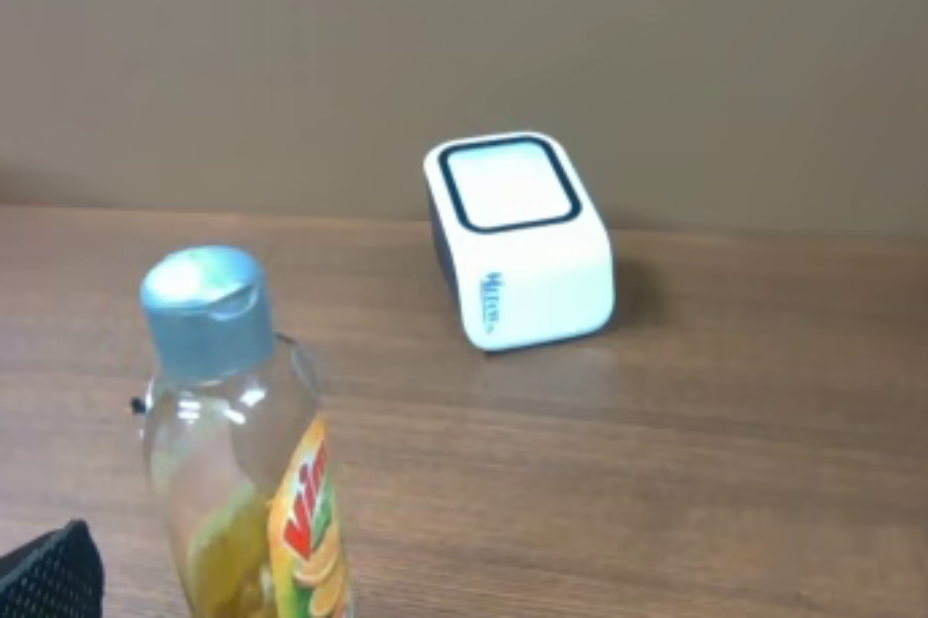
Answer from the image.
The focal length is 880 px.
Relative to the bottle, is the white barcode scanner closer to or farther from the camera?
farther

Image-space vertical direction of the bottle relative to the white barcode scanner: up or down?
down

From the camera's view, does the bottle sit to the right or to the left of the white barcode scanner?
left

